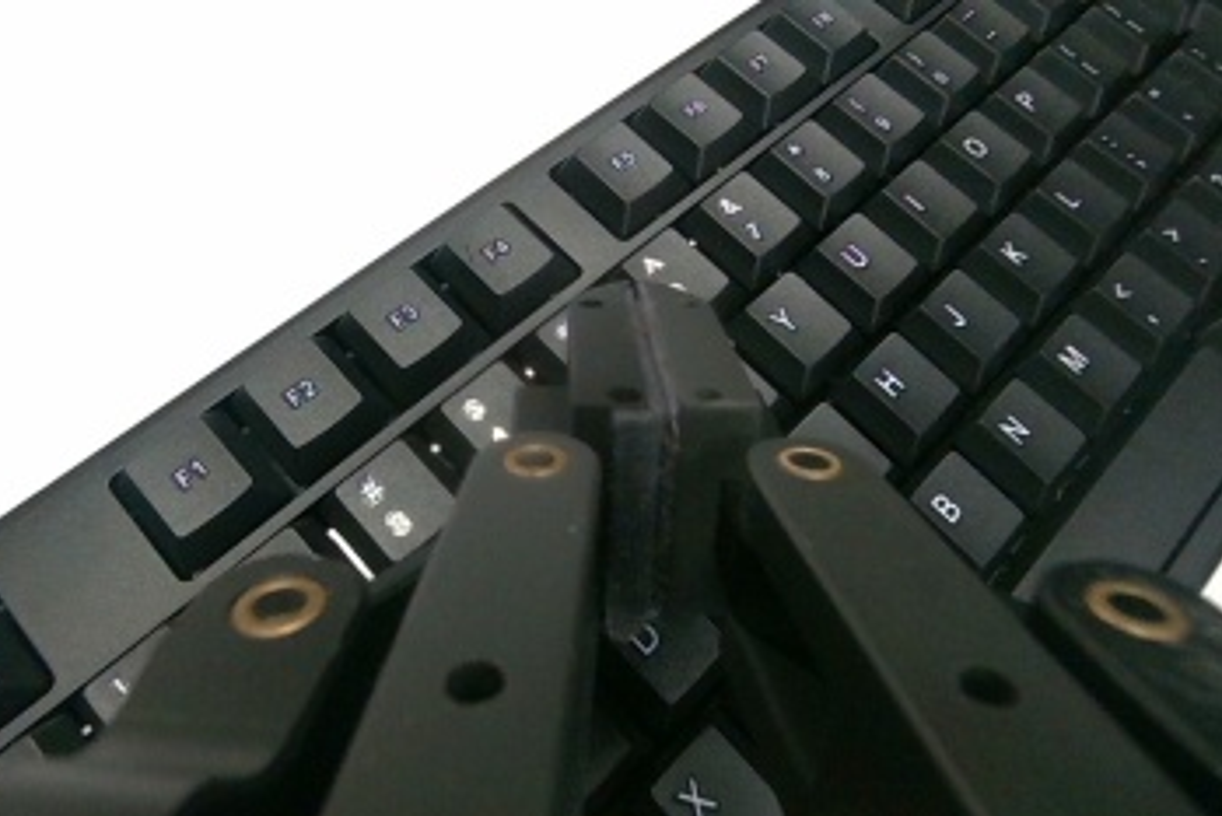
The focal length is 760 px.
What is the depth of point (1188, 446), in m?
0.12
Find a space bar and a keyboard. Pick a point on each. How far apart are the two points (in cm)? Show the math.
Space bar: pixel (1143, 506), depth ≈ 11.7 cm
Keyboard: pixel (849, 334), depth ≈ 12.3 cm
Offset in the image plane ≈ 5.2 cm
Depth offset = 12.3 - 11.7 = 0.6 cm
Total distance = √(offset in the image plane² + depth offset²) = √(5.2² + 0.6²) = 5.2 cm
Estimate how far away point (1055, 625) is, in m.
0.06
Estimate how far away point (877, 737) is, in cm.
5.5
